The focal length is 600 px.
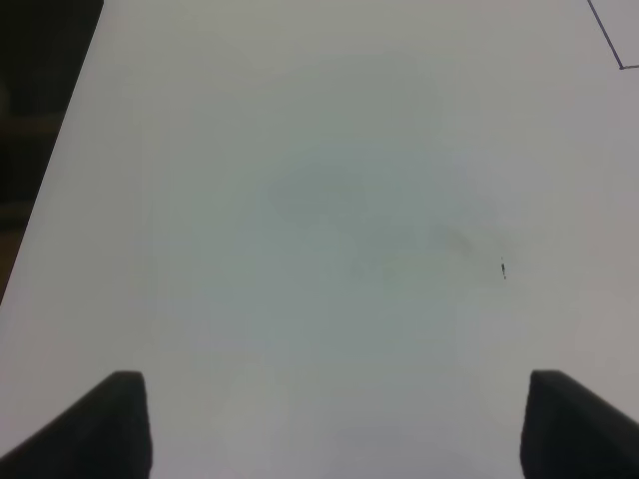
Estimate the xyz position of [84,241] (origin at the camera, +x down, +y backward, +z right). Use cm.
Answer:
(-0.1, -43.8, -17.3)

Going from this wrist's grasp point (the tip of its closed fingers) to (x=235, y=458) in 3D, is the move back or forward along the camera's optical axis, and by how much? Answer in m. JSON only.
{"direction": "forward", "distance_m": 0.222}

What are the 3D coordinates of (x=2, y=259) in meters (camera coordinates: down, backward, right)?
(0.016, -0.576, -0.304)

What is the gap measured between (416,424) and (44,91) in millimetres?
607

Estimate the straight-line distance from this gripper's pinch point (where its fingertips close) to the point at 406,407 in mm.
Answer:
242

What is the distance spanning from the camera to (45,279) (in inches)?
16.65

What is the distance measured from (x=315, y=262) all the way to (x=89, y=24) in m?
0.35

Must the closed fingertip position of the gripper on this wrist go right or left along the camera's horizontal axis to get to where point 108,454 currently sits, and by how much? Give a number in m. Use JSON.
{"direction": "left", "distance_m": 0.041}

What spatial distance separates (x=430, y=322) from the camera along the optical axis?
0.38 meters

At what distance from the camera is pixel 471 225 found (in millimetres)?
416

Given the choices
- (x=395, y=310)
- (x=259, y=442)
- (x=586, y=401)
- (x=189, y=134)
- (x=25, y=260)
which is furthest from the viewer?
(x=189, y=134)

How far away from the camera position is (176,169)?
1.535 feet

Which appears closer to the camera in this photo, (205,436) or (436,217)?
(205,436)

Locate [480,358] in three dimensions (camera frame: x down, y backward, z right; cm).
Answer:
(6.9, -36.4, 9.3)

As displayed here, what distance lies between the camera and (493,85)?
0.49 m

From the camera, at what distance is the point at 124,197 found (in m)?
0.46

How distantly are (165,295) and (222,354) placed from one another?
61 millimetres

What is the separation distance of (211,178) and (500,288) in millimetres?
225

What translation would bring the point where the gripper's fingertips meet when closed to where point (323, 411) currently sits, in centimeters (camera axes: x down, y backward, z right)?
(6.9, -23.2, -0.4)

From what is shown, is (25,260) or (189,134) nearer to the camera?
(25,260)

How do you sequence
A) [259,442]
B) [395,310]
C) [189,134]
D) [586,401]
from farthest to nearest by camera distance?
[189,134], [395,310], [259,442], [586,401]

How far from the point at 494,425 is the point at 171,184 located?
283mm

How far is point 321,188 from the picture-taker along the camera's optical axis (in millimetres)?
445

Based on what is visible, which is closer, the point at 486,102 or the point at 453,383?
the point at 453,383

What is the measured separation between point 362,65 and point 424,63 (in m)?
0.05

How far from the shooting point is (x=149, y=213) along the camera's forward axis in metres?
0.45

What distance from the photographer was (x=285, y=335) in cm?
38.4
